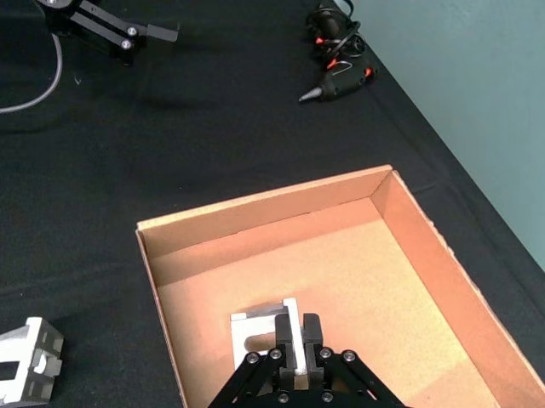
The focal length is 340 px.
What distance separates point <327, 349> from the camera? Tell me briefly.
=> Point <327, 349> lies at roughly 139 mm from the camera.
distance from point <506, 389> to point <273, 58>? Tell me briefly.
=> The actual distance between point <506, 389> and point <273, 58> is close to 373 mm.
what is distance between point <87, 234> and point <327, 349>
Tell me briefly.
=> In the real scene, point <87, 234> and point <327, 349> are separated by 176 mm, point to point.
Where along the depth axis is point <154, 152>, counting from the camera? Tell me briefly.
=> From where the picture was taken, point <154, 152> is about 276 mm away.
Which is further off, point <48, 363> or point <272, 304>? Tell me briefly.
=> Ranking point <48, 363> and point <272, 304> by depth, the farther comes out as point <272, 304>.
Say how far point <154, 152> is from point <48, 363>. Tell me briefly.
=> The actual distance between point <154, 152> and point <48, 363> is close to 166 mm.
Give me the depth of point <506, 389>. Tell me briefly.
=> Seen from the camera, point <506, 389> lies at a depth of 226 mm.
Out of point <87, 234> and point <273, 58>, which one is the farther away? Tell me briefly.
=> Of point <87, 234> and point <273, 58>, the one farther from the camera is point <273, 58>.
